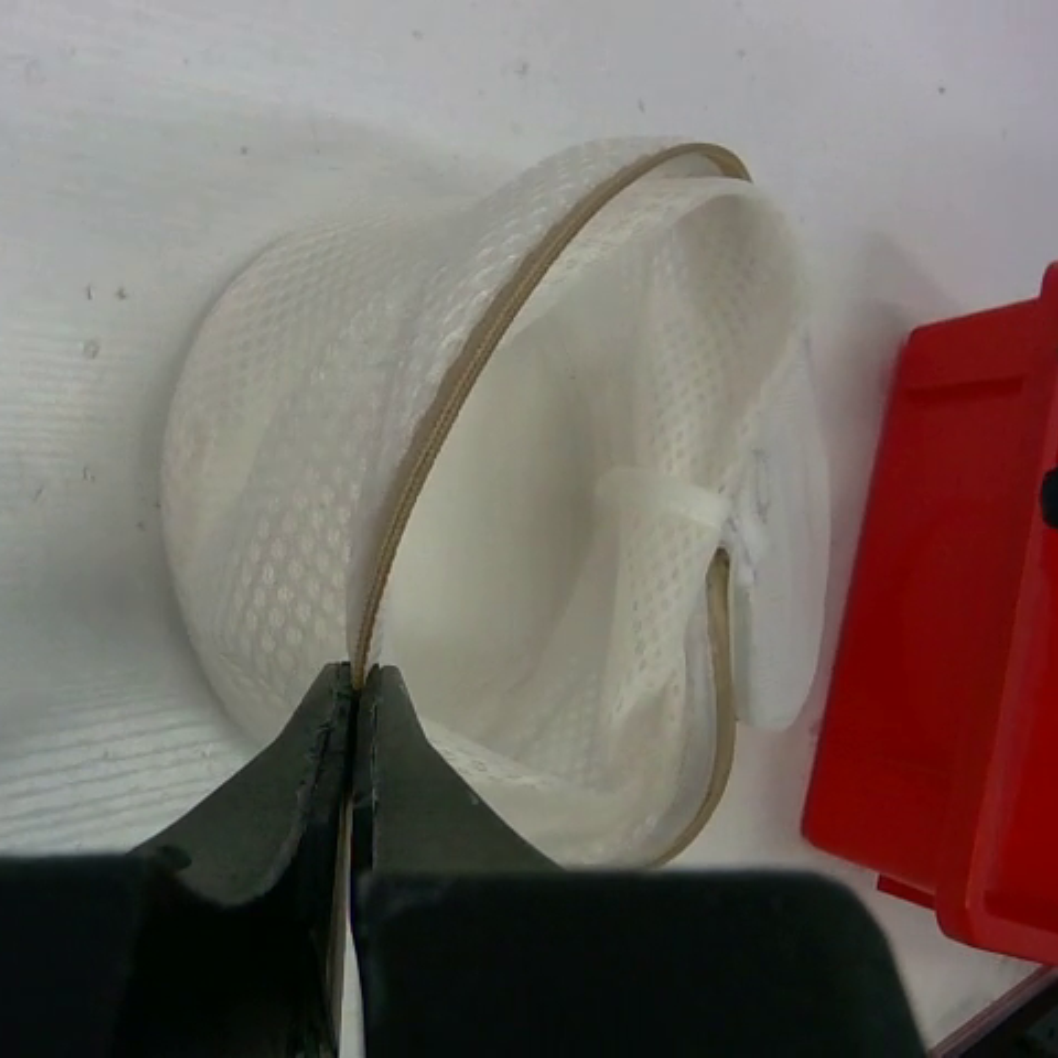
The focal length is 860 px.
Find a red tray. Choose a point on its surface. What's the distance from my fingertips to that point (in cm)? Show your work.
Where the fingertips would meet: pixel (374, 678), depth ~ 14.8 cm
Red tray: pixel (964, 765), depth ~ 32.3 cm
Ahead = object depth - fingertip depth = 32.3 - 14.8 = 17.5 cm
Right of the fingertips ~ 21.4 cm
Down from the fingertips ~ 6.3 cm
Distance = sqrt(ahead**2 + right**2 + down**2) = sqrt(17.5**2 + 21.4**2 + 6.3**2) = 28.4 cm
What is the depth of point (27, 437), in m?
0.20
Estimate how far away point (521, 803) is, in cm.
19.4
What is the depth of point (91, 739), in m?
0.21
